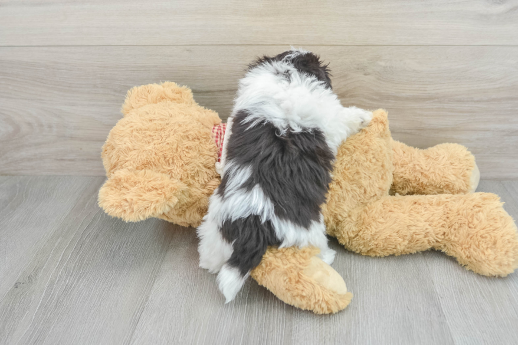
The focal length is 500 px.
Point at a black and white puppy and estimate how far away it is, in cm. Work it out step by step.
Location: (275, 167)
Endpoints: (228, 301), (314, 55)
Apparent size = sqrt((314 - 228)^2 + (301 - 55)^2) = 261 px
Actual size: about 27.0 cm
Depth = focal length * actual size / apparent size = 500 * 27.0 / 261 = 51.7 cm
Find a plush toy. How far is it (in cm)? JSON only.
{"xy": [352, 209], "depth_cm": 59.1}
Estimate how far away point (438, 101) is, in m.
0.69
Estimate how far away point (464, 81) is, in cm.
67.7
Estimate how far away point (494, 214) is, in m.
0.57
